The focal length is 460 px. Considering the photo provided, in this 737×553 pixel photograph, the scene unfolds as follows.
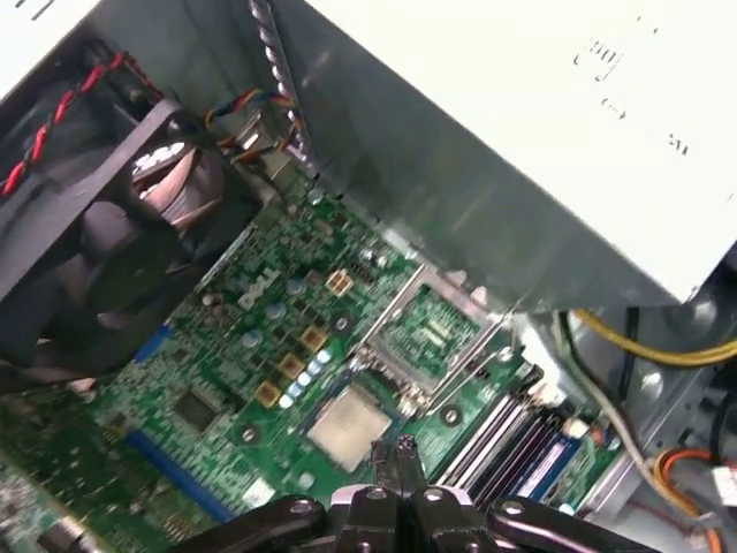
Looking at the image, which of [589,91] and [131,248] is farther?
[131,248]

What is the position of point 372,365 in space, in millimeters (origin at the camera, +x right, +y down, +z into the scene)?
(2, 43, 236)

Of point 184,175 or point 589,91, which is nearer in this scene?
point 589,91

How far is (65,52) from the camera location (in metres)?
0.099

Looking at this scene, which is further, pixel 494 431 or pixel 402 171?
pixel 494 431

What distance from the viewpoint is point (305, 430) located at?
234 mm

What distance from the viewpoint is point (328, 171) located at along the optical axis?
24.3cm

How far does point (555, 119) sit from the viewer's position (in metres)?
0.106

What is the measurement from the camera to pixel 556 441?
0.728 ft

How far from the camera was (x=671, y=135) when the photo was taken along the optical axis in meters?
0.106

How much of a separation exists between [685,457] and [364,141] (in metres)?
0.205

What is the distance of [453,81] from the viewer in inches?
4.23

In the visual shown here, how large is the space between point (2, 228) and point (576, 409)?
23.2cm

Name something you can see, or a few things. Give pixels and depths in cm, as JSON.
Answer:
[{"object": "motherboard", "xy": [232, 347], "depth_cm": 24.1}, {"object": "black fan", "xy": [105, 230], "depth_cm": 13.0}, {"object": "pale metal power supply box", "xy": [518, 138], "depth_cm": 10.6}]

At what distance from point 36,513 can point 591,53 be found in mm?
309

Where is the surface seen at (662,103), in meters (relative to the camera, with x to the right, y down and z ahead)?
(0.070, -0.042, 0.107)

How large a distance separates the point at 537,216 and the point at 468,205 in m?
0.031

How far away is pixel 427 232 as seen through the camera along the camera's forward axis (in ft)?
0.676
